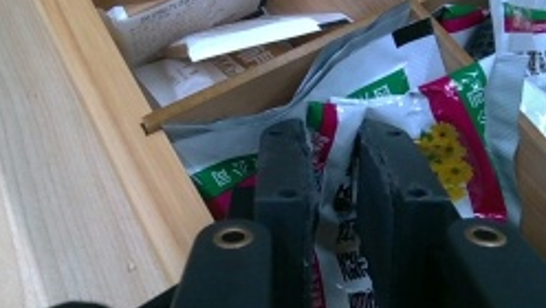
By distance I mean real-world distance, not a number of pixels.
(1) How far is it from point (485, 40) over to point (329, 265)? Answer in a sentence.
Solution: The distance from point (485, 40) to point (329, 265) is 78 millimetres.
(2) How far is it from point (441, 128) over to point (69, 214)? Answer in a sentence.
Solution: The distance from point (441, 128) to point (69, 214) is 127 millimetres.
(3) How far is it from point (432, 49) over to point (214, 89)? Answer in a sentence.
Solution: The distance from point (432, 49) to point (214, 89) is 53 millimetres.
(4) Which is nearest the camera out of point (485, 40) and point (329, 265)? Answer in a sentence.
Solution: In the depth comparison of point (485, 40) and point (329, 265), the closer one is point (329, 265).
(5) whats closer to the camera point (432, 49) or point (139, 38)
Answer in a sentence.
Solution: Of point (432, 49) and point (139, 38), nearest the camera position is point (432, 49).
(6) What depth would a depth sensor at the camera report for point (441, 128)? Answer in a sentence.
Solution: The depth at point (441, 128) is 102 millimetres.
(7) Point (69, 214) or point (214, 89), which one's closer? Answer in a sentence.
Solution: Measured from the camera, the closer of point (214, 89) and point (69, 214) is point (214, 89).
